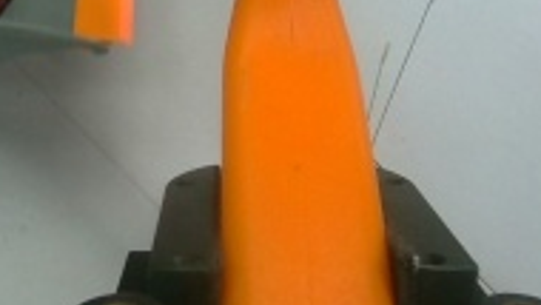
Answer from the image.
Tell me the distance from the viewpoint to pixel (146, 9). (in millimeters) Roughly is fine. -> 288 mm
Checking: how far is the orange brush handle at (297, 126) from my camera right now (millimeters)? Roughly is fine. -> 97 mm
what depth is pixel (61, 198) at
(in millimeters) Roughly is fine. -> 221 mm
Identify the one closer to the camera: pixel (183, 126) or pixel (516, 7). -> Pixel (183, 126)
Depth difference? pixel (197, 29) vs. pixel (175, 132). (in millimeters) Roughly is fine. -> 38 mm
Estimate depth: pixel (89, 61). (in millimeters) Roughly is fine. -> 267 mm
